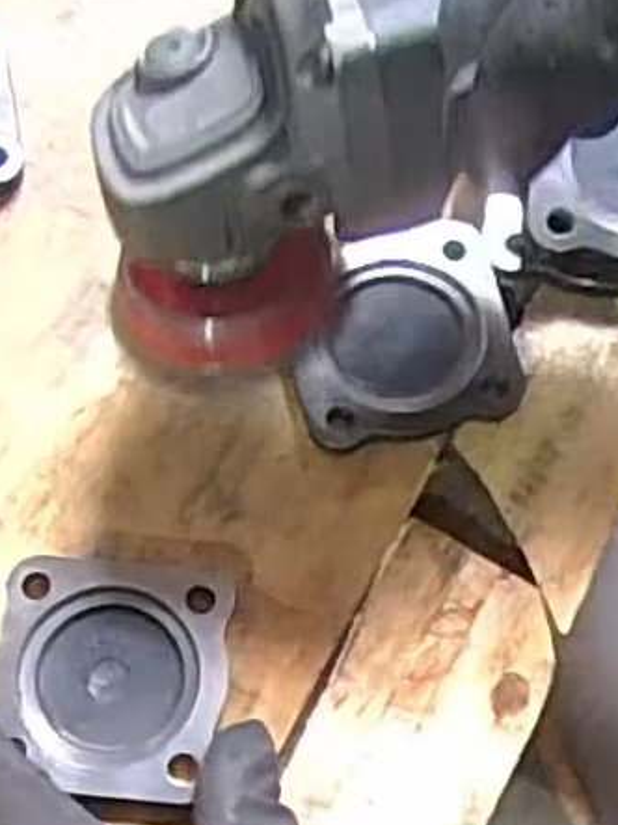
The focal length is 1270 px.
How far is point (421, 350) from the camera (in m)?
0.400
